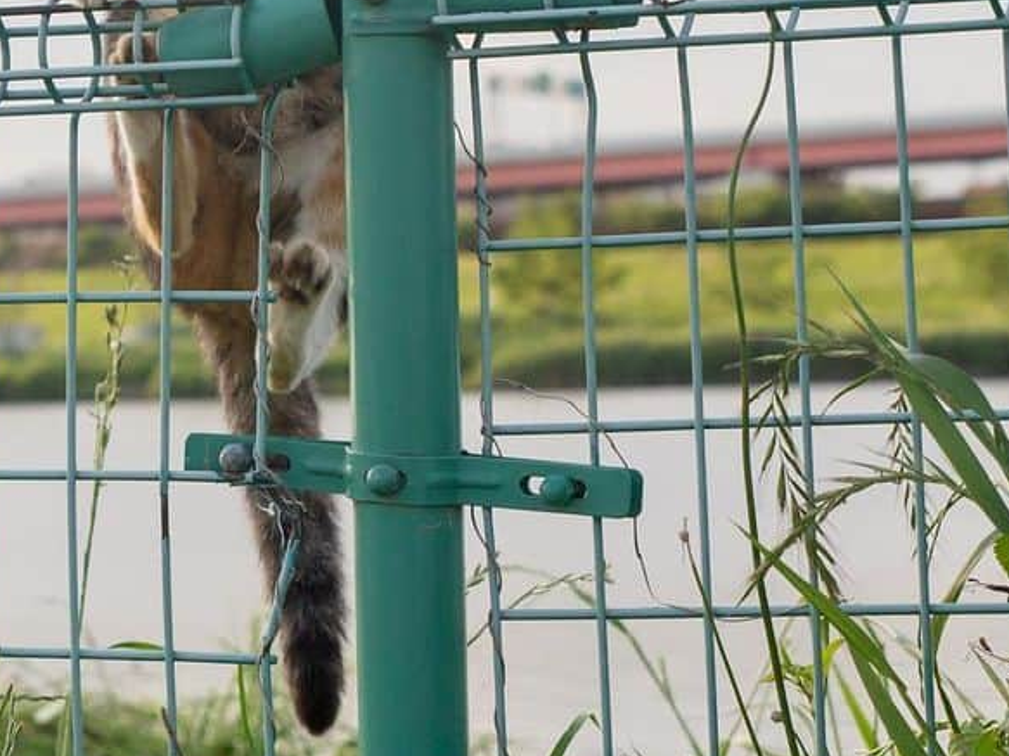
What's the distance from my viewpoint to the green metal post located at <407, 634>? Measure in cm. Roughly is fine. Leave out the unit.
169
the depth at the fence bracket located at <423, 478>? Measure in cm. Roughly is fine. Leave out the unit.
168
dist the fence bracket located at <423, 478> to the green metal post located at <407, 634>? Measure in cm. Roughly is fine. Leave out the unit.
8
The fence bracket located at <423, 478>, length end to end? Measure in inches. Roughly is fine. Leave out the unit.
9
